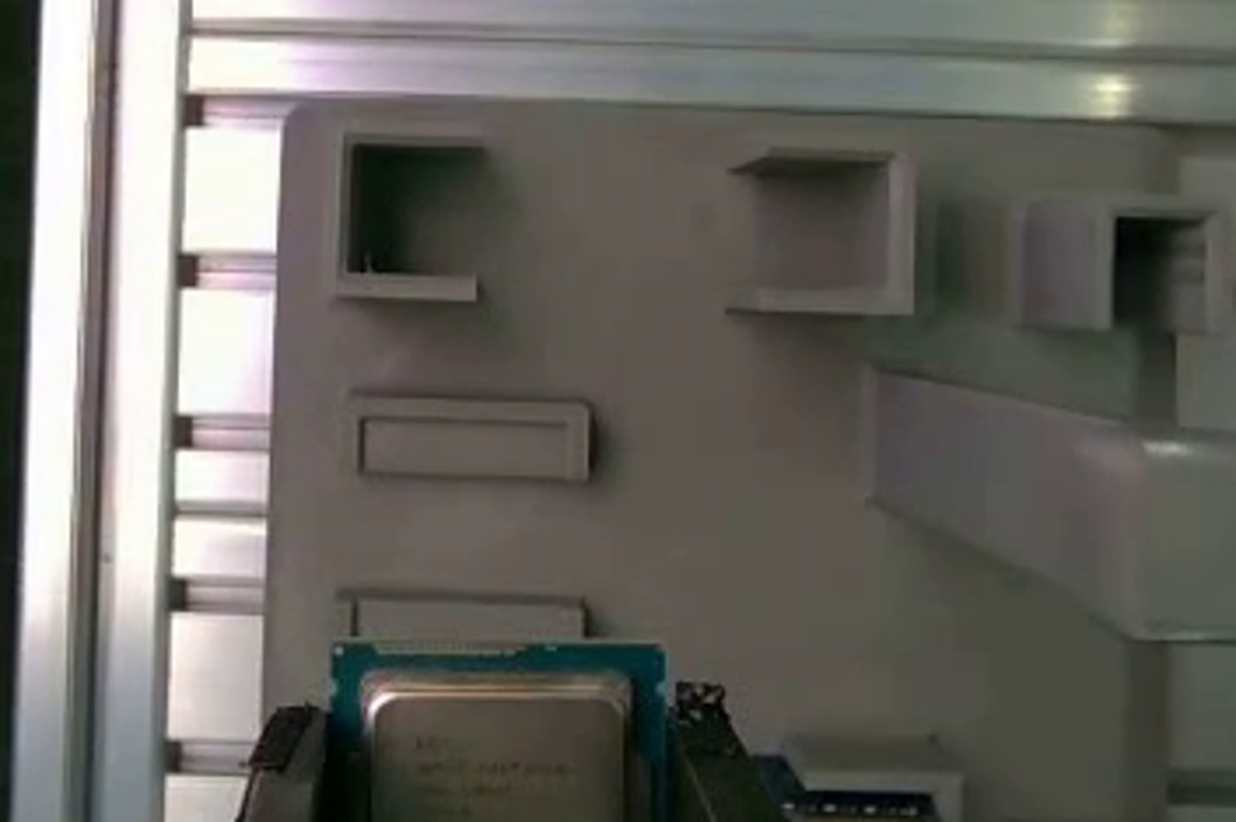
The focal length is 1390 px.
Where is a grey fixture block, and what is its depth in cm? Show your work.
Pixel: (1174, 533)
Endpoints: (1069, 594), (1102, 418)
Apparent span = √((1102 − 1069)² + (594 − 418)²) = 179 px
True span ≈ 2.7 cm
Distance = focal length × true span ÷ apparent span = 1390 × 2.7 ÷ 179 = 21.0 cm
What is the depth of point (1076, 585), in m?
0.209
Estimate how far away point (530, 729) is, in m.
0.142
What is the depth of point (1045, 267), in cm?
32.0
